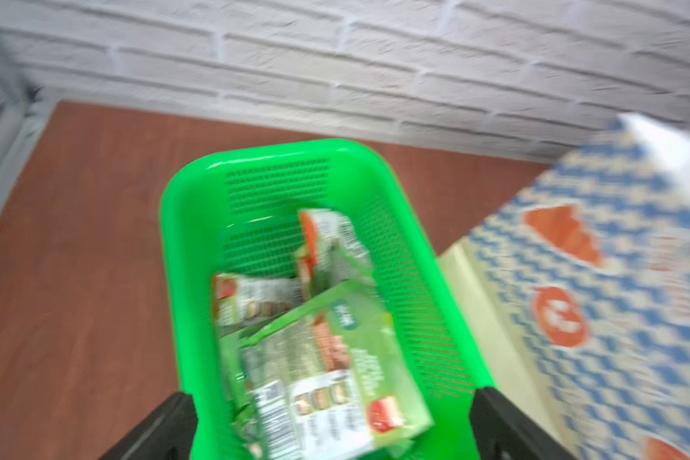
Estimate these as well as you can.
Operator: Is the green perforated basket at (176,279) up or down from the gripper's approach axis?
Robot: down
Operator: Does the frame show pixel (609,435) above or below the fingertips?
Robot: below
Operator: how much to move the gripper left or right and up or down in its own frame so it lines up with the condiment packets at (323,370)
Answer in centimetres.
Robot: left 1.2; down 13.9
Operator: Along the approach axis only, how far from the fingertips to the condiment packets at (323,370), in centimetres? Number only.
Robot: 12.3
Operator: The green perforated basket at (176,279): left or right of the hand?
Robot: left
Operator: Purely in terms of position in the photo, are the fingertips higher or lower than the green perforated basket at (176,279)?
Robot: lower
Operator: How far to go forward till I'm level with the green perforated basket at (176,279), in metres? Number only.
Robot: 0.151
